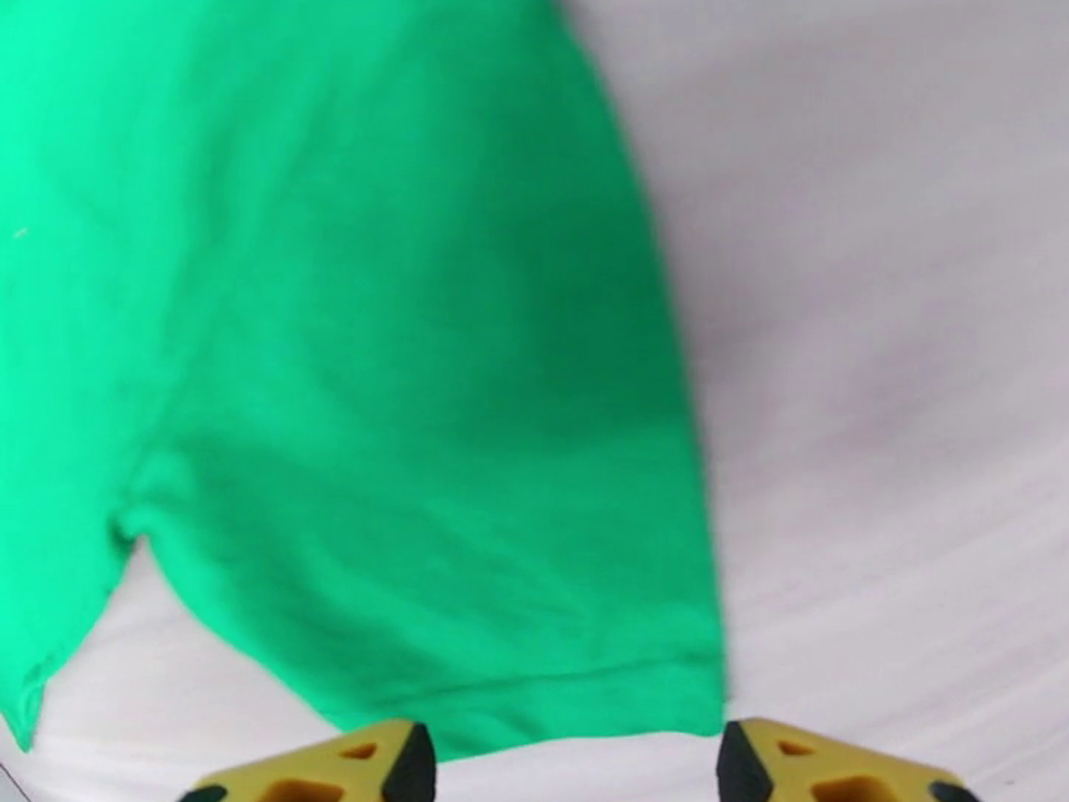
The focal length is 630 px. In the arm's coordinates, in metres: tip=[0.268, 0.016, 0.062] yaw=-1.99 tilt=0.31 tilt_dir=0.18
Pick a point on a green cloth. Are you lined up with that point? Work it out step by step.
Green cloth: at (338, 336)
Where the gripper would land: (638, 607)
Error right in the image ≈ -0.070 m
Error up in the image ≈ 0.063 m
Image right, in the arm's axes = (cos(yaw), sin(yaw)) = (cos(-1.99), sin(-1.99)) = (-0.407, -0.913)
Image up, in the arm's axes = (-sin(yaw), cos(yaw)) = (0.913, -0.407)
Move = error right × image right + error up × image up = -0.070 × (-0.407, -0.913) + 0.063 × (0.913, -0.407) = (0.086, 0.038) m
Target = tip + move = (0.268, 0.016) + (0.086, 0.038) = (0.354, 0.054) m
Length of the move = √(0.086² + 0.038²) = 0.094 m
Lined up (within 0.02 m)? 0.094 ≥ 0.02, so no
